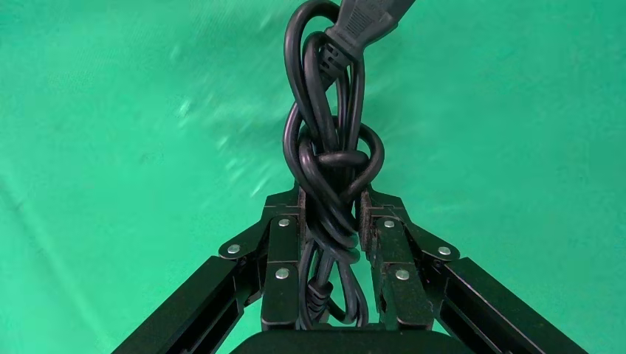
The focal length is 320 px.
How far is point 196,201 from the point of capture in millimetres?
217

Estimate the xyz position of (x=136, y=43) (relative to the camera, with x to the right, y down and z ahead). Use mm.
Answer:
(-100, -78, 180)

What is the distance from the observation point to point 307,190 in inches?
5.55

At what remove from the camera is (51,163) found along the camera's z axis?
211 mm

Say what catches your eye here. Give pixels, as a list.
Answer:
- power cord (331, 144)

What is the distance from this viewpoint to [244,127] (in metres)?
0.196

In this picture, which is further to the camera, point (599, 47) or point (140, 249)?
point (140, 249)

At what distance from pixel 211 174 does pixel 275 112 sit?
0.196 feet

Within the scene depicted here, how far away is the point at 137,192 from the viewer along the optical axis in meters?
0.217

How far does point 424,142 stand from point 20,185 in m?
0.271

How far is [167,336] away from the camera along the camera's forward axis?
0.078 metres

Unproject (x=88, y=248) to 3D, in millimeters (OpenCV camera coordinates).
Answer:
(-168, 51, 236)

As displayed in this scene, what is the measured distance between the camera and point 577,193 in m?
0.206

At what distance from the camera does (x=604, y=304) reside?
24.0 cm

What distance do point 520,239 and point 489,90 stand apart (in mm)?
108

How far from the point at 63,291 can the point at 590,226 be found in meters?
0.392

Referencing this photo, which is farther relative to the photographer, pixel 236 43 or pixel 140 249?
pixel 140 249
